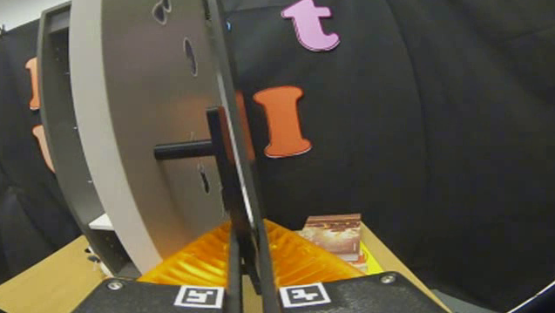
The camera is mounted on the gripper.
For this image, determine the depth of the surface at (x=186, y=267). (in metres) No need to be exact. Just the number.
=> 0.10
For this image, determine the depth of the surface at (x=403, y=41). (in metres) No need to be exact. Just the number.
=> 0.90
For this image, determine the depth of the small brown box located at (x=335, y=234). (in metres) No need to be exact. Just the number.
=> 0.69
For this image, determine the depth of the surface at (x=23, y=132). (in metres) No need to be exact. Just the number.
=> 0.73
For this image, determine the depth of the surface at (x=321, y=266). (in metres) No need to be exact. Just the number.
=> 0.10
